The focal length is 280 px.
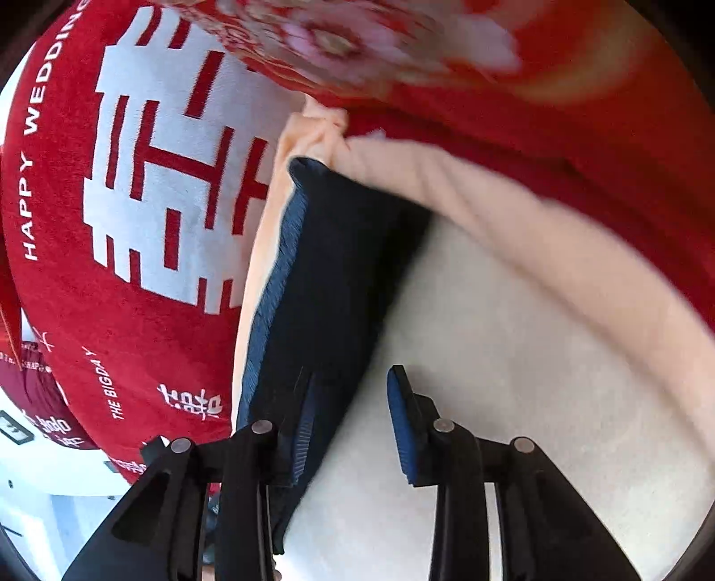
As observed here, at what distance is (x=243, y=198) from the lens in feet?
0.863

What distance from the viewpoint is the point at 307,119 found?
0.219m

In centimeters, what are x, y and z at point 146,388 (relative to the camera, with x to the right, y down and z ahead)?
(-38.6, 16.0, 39.4)

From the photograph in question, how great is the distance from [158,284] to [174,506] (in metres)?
0.314

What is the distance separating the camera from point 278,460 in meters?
0.065

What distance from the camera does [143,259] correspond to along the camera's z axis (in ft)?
0.835

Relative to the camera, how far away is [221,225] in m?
0.269

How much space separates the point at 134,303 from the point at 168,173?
18.2cm

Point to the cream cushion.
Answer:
(513,380)

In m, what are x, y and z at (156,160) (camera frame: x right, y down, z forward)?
(-0.200, -0.145, 0.200)

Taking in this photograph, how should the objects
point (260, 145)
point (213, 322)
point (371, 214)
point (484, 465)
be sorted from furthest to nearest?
point (213, 322)
point (260, 145)
point (371, 214)
point (484, 465)

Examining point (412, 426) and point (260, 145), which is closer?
point (412, 426)

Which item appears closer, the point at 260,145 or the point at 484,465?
the point at 484,465

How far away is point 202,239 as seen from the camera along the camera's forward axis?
26.8cm

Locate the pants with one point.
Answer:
(339,267)

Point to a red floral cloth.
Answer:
(380,40)

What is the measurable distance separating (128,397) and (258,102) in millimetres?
591

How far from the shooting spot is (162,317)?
0.995 feet

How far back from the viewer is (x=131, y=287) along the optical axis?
27.0 cm

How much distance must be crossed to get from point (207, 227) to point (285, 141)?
0.123 m
